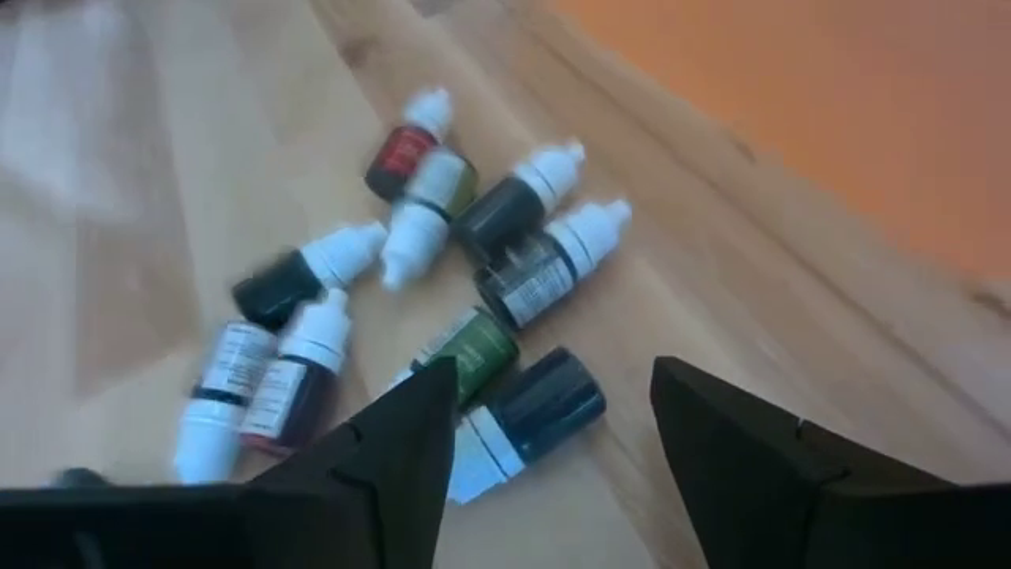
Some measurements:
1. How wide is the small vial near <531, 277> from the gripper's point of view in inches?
~0.7 in
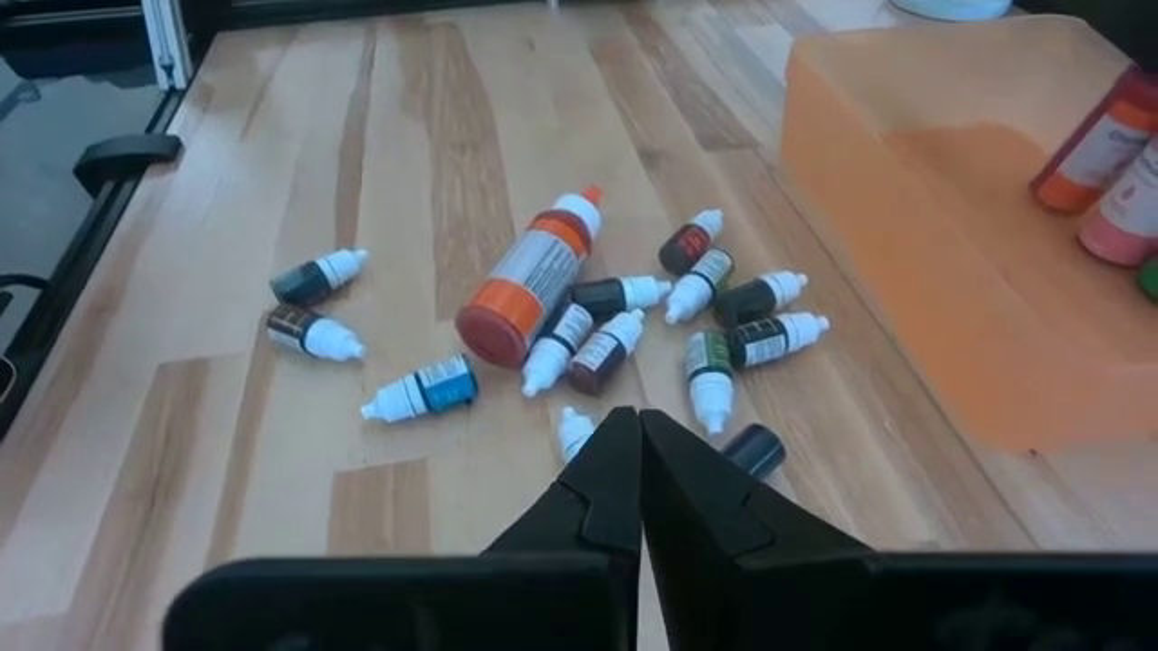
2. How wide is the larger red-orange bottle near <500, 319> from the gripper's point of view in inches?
~1.2 in
